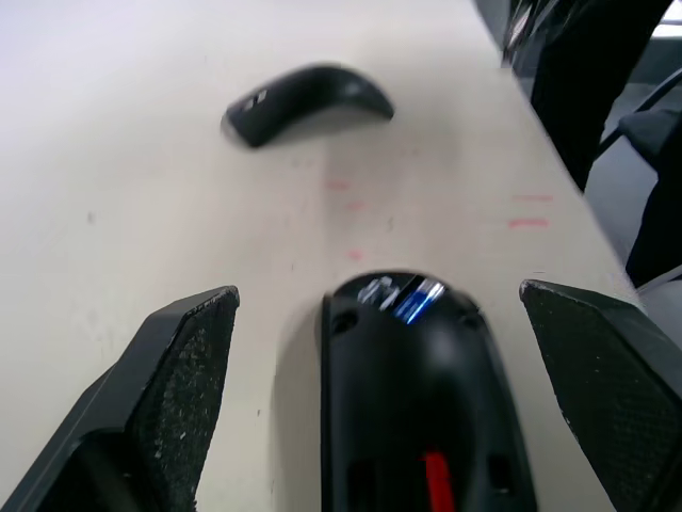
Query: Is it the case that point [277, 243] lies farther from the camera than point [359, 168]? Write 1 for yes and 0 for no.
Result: 0
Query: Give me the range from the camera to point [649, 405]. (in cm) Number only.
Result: 6.1
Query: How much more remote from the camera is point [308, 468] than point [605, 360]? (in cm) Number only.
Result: 5.7
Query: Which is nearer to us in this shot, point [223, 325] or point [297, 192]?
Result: point [223, 325]
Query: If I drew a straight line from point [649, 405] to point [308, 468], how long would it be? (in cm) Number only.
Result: 9.7
